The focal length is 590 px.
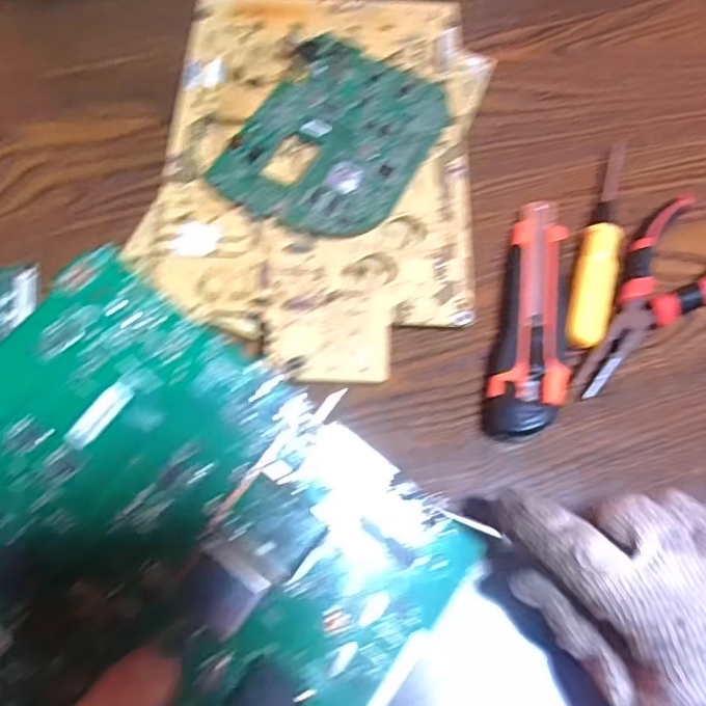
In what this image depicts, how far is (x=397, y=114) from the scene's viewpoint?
0.402 metres

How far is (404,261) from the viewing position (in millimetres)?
365

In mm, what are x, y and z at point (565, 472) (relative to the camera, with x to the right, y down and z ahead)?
(116, 65, 323)

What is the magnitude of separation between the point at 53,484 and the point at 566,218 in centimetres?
33.5

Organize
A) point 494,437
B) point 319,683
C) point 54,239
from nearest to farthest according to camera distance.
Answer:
point 319,683, point 494,437, point 54,239

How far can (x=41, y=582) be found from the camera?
0.663 ft

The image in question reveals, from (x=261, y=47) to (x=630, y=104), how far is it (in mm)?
276

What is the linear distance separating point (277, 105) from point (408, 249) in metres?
0.137

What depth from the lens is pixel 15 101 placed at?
0.420m

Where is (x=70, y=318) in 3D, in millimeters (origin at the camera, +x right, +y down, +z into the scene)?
(-107, -13, 223)

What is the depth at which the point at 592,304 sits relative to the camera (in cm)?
35.2

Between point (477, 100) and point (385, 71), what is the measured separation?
0.069 metres

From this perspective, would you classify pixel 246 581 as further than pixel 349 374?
No

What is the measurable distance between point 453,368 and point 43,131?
0.323 metres

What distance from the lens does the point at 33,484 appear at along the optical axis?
0.209 metres

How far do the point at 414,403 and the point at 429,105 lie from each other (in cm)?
21.1

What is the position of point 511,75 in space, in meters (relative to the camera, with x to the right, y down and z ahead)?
(0.118, -0.207, 0.441)

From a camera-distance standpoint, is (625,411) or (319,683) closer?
(319,683)

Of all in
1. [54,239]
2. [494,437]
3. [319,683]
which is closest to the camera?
[319,683]

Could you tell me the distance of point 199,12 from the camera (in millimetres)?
441

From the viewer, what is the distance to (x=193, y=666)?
203mm

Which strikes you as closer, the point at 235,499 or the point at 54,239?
the point at 235,499

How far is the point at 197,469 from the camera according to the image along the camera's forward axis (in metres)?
0.220
